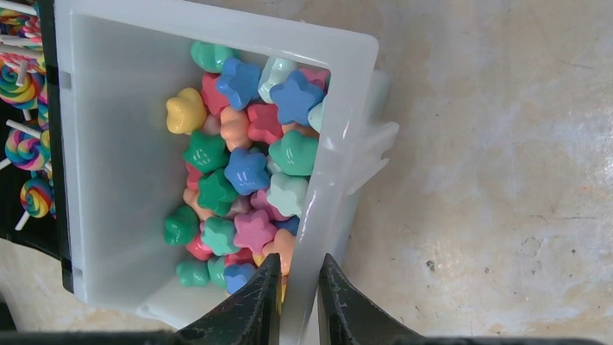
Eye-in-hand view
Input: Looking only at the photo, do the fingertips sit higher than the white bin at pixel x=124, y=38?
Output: no
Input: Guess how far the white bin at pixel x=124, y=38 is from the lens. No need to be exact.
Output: 15 centimeters
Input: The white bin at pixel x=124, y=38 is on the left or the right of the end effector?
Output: left
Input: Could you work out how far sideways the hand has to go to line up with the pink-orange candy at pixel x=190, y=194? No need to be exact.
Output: 7 centimeters left
